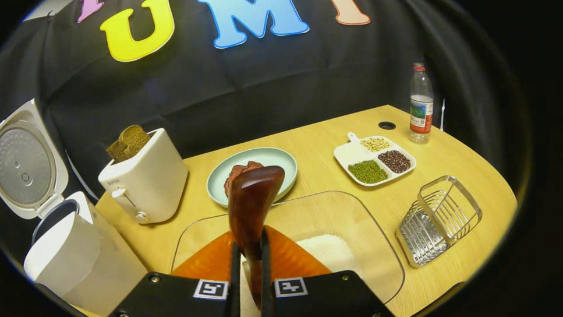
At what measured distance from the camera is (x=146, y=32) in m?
0.376

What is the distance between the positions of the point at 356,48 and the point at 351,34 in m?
0.065

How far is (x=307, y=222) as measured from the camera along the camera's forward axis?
0.294 meters

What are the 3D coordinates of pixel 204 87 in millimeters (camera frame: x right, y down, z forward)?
(-258, -277, 560)

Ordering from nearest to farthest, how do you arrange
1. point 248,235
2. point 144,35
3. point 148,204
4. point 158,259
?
1. point 248,235
2. point 158,259
3. point 148,204
4. point 144,35

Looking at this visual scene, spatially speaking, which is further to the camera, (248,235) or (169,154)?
(169,154)

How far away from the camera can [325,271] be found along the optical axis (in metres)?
0.084

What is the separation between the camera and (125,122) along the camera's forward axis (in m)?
0.532

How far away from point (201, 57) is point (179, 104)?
0.207 meters

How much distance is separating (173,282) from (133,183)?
1.007 feet

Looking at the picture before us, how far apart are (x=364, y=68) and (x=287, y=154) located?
0.547 metres

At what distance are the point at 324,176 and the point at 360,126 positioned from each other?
258 mm

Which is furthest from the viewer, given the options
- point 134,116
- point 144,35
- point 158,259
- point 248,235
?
point 134,116

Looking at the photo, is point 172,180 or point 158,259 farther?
point 172,180

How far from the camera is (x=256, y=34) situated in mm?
494

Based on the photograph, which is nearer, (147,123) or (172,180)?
(172,180)

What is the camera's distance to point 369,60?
607 mm

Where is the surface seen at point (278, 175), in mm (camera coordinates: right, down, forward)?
(-1, 9, 91)

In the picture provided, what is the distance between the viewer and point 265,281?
75 millimetres

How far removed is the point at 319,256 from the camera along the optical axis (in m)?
0.236

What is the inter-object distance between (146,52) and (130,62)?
0.077m

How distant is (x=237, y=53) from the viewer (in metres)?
0.522

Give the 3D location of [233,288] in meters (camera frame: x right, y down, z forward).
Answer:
(-0.019, 0.072, 0.067)
